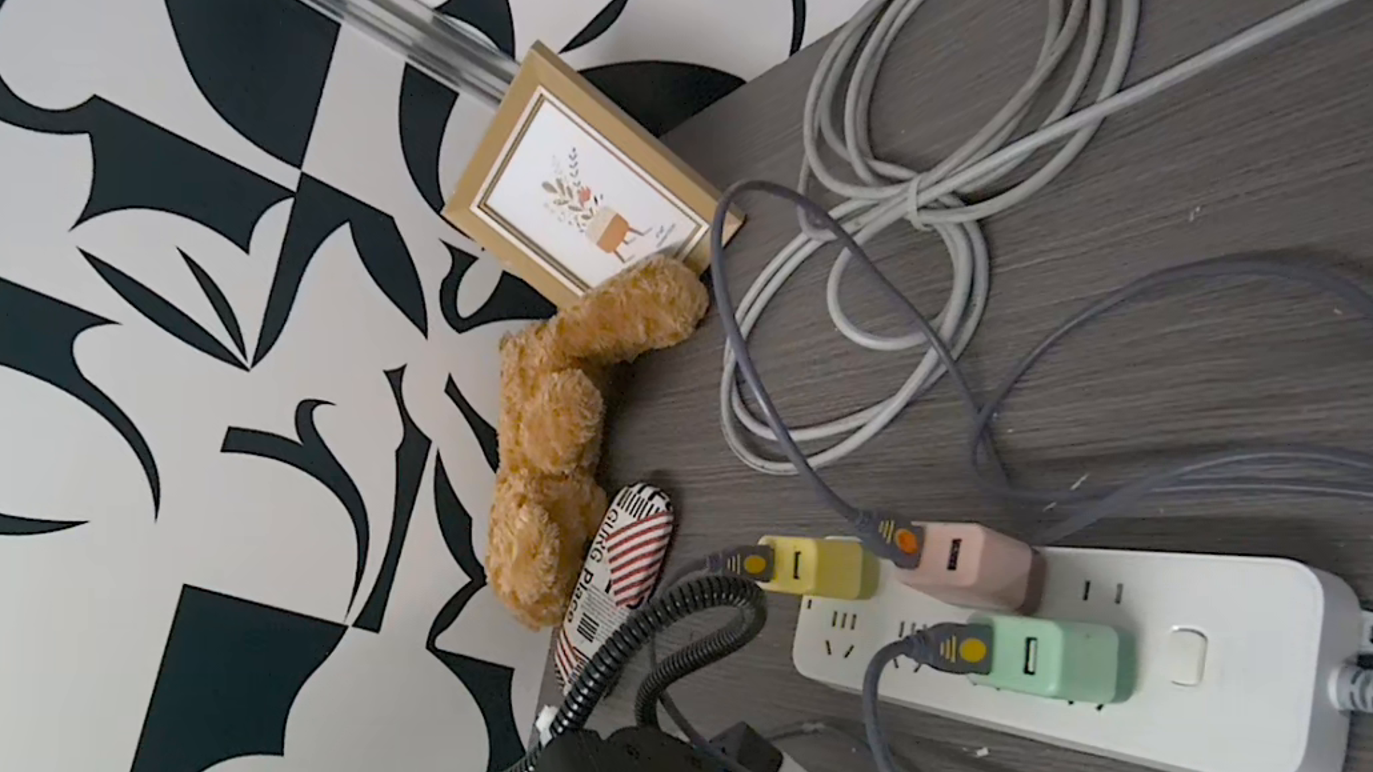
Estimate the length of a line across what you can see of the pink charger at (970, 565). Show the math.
Physical size ≈ 4.9 cm
Opposite edges: (923, 548), (1038, 591)
Size in pixels = sqrt((1038 - 923)^2 + (591 - 548)^2) = 123 px
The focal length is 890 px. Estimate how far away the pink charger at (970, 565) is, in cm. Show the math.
Depth = focal length * physical size / size in pixels = 890 * 4.9 / 123 = 35.5 cm
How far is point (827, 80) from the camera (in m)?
0.604
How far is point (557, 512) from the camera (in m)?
0.673
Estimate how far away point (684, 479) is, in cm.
65.5
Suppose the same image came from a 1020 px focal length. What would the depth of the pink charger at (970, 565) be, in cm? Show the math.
Depth = focal length * physical size / size in pixels = 1020 * 4.9 / 123 = 40.6 cm
